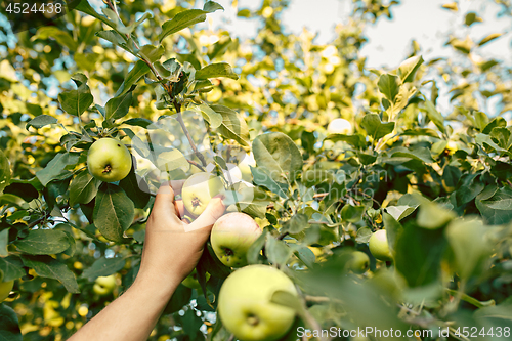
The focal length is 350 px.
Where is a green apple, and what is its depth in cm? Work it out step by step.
Pixel: (233, 238)
Edges: (225, 264), (242, 213)
Apparent size = sqrt((242 - 225)^2 + (264 - 213)^2) = 54 px
Actual size ≈ 7.0 cm
Depth = focal length * actual size / apparent size = 350 * 7.0 / 54 = 45.4 cm
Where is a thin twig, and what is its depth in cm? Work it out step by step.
Pixel: (188, 134)
Edges: (174, 100), (204, 166)
Apparent size = sqrt((204 - 174)^2 + (166 - 100)^2) = 72 px
Actual size ≈ 11.0 cm
Depth = focal length * actual size / apparent size = 350 * 11.0 / 72 = 53.5 cm
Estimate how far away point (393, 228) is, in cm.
35.4
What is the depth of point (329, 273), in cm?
28.2
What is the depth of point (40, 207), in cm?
60.1
